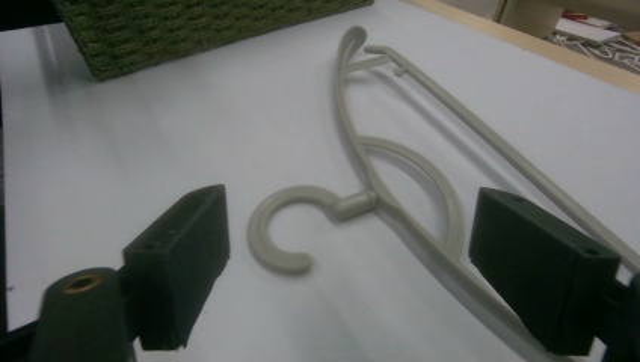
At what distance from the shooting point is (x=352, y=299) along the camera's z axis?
176mm

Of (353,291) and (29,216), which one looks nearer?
(353,291)

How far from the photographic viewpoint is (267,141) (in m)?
0.266

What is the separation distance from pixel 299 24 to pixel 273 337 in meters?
0.378

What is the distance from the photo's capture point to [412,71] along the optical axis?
0.312 m

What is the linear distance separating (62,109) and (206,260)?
1.017 ft

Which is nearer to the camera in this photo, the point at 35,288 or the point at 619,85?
the point at 35,288

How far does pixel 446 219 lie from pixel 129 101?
0.293 meters

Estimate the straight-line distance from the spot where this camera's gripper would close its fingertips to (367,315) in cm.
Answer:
8.7

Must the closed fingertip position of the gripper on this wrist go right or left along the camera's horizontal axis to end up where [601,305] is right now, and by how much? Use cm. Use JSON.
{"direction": "right", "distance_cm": 4.7}

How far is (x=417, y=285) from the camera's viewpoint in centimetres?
18.1

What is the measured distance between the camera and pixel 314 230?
0.207 m

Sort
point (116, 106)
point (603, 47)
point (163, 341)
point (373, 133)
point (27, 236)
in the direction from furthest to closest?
point (603, 47) > point (116, 106) > point (373, 133) > point (27, 236) > point (163, 341)

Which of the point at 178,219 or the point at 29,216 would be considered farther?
the point at 29,216

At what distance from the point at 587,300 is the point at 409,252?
0.131 m

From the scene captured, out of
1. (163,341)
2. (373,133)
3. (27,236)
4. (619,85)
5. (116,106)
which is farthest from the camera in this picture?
(619,85)

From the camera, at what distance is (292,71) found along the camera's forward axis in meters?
0.341

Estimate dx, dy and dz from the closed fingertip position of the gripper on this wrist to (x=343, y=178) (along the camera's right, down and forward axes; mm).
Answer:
(8, -8, 124)

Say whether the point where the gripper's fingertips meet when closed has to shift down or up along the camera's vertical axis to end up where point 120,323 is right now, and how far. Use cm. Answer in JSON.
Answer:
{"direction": "down", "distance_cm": 1.7}

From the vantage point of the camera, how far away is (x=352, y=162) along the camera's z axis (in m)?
0.249

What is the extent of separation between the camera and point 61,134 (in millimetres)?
273

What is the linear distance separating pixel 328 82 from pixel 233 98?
9.4cm

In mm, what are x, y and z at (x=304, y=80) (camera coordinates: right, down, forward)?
(-16, -100, 329)

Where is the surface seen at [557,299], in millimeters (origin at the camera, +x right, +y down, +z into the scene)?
(49, 25, 68)

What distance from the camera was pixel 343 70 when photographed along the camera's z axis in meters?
0.325

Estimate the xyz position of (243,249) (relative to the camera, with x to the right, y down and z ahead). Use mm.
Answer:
(-46, 42, 198)

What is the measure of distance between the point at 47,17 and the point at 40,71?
170mm
